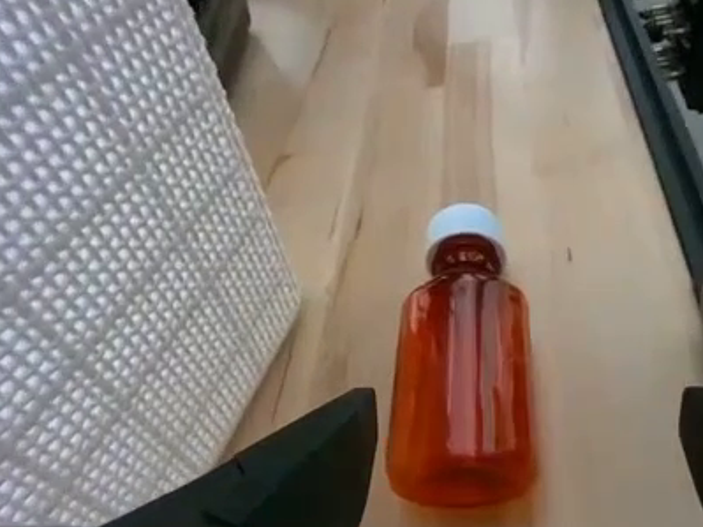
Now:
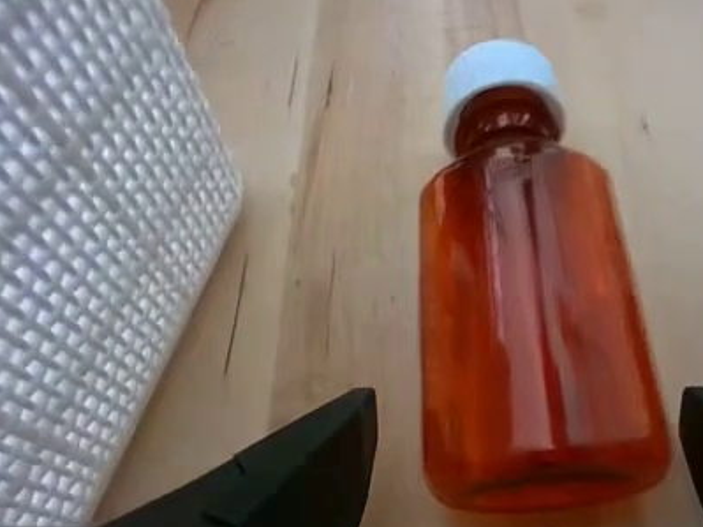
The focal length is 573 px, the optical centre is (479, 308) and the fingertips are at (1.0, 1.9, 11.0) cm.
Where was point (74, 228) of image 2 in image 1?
[206, 327]
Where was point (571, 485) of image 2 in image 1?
[480, 485]
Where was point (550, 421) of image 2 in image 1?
[474, 441]
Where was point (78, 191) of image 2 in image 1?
[211, 305]
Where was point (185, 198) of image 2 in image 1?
[266, 306]
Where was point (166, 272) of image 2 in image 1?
[250, 353]
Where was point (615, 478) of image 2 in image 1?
[507, 482]
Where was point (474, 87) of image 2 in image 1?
[446, 234]
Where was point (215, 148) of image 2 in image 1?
[286, 274]
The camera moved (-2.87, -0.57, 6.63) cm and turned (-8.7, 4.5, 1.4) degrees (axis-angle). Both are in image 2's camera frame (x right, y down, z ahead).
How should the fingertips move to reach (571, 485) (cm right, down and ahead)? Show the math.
Same point in image 1: (480, 485)
Lens distortion: small
With the camera's turn undone = (480, 485) rotated by (8.7, -4.5, -1.4) degrees = (439, 394)
Parallax in x = 439 - 571 = -132 px
Pixels from centre = 439 - 479 = -40 px
Depth = (focal length * move right - pixels from centre * move ahead) / parallax = (573 * (-2.87) - (-40) * 6.63) / (-132) = (-1644.51 - (-265.2)) / (-132) = -1379.31 / (-132) = 10.4 cm
Right of the camera = (x - centre x) * depth / focal length = (571 - 479) * 10.4 / 573 = 1.7 cm
Down from the camera = (y - centre y) * depth / focal length = (485 - 308) * 10.4 / 573 = 3.2 cm
From the fingertips = (right, down, depth) - fingertips = (1.7, 3.2, 10.4) - (1.0, 1.9, 11.0) = (0.7, 1.3, -0.6) cm
Between the fingers? maybe
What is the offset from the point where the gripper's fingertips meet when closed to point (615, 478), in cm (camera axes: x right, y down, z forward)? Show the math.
Same point in image 1: (507, 482)
Lens distortion: small
With the camera's turn undone = (507, 482) rotated by (8.7, -4.5, -1.4) degrees = (465, 390)
Parallax in x = 465 - 615 = -150 px
Pixels from centre = 465 - 479 = -14 px
Depth = (focal length * move right - pixels from centre * move ahead) / parallax = (573 * (-2.87) - (-14) * 6.63) / (-150) = (-1644.51 - (-92.82)) / (-150) = -1551.69 / (-150) = 10.3 cm
Right of the camera = (x - centre x) * depth / focal length = (615 - 479) * 10.3 / 573 = 2.4 cm
Down from the camera = (y - centre y) * depth / focal length = (478 - 308) * 10.3 / 573 = 3.1 cm
From the fingertips = (right, down, depth) - fingertips = (2.4, 3.1, 10.3) - (1.0, 1.9, 11.0) = (1.4, 1.2, -0.7) cm
Between the fingers? yes
